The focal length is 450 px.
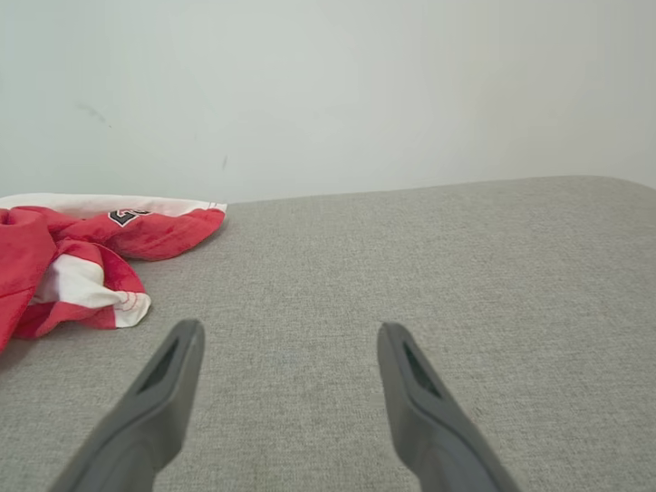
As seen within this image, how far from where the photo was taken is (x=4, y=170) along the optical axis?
58.5cm

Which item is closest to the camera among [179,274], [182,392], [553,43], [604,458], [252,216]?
[182,392]

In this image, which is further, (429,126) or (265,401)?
(429,126)

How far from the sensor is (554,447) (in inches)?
7.27

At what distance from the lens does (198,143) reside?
23.15 inches

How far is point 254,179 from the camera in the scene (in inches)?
24.29

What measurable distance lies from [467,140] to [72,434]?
1.843 ft

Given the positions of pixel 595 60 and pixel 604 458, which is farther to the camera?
pixel 595 60

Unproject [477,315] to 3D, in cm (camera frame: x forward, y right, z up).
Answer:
(25.3, 8.2, -3.9)

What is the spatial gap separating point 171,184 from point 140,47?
173mm

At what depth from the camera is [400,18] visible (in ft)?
1.756

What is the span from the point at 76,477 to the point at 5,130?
2.162 ft

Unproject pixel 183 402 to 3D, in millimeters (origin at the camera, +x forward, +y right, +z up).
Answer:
(82, -28, -30)

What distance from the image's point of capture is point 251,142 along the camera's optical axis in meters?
0.592

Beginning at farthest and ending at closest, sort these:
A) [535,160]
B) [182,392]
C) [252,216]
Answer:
[535,160] > [252,216] > [182,392]

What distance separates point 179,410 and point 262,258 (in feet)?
0.776

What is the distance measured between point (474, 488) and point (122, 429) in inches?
2.23

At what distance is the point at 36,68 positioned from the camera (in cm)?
52.9

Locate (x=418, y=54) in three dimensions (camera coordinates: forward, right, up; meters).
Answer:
(0.556, 0.106, 0.228)

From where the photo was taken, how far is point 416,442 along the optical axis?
0.272 feet

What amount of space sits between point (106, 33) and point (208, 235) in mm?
342

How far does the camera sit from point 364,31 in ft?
1.768
